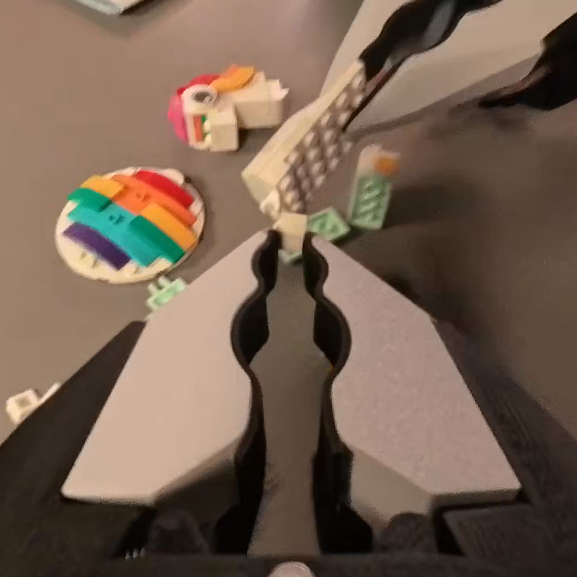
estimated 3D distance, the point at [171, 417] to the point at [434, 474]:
4.2 cm
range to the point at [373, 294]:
10.4 cm
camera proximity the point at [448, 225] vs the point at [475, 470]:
The point at [475, 470]
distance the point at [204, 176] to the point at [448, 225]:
12.0 cm
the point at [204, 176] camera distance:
22.4 cm
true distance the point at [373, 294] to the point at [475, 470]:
4.6 cm
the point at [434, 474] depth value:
6.7 cm
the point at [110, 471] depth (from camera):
6.8 cm
